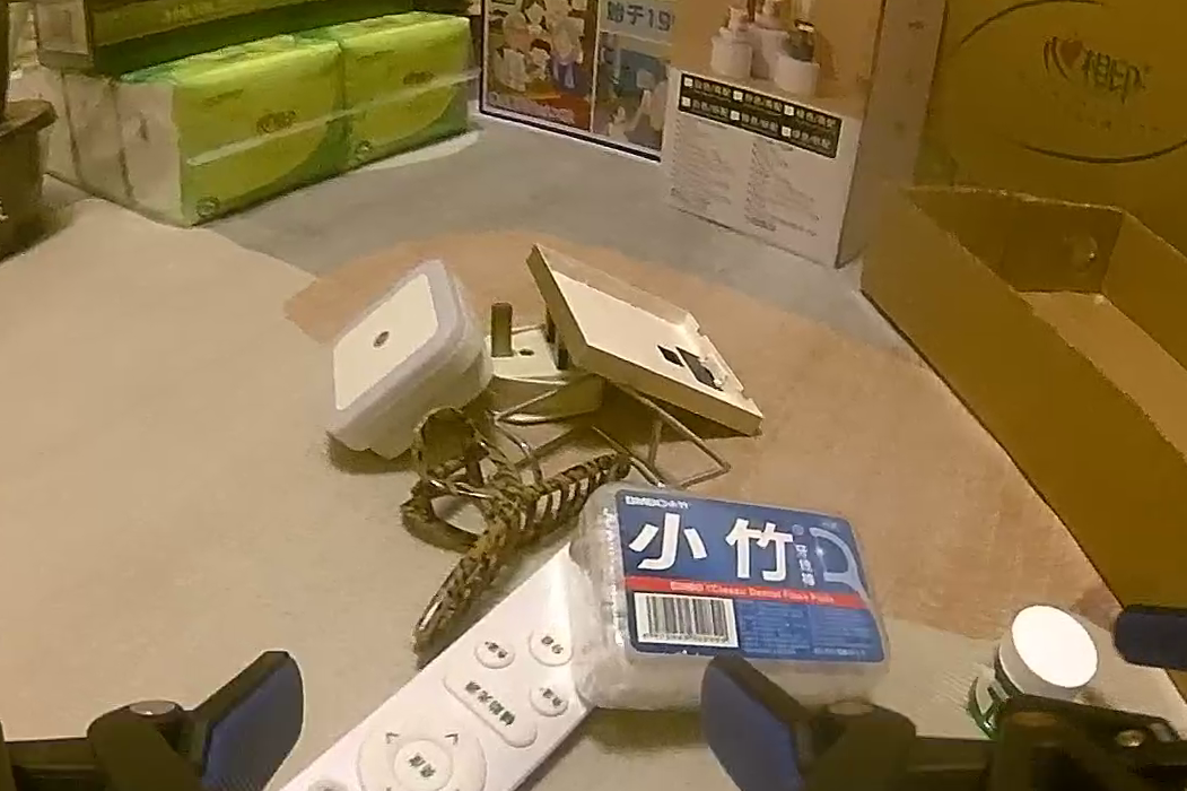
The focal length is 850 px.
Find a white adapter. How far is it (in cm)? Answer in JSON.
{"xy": [399, 357], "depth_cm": 28.7}
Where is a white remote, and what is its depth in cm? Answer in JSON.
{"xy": [433, 758], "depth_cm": 19.5}
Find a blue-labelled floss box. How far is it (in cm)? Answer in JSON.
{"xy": [738, 589], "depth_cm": 20.7}
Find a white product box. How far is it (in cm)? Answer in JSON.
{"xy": [800, 97], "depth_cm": 42.1}
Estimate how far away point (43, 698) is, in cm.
21.3
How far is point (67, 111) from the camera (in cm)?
49.4
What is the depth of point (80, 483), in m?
0.290
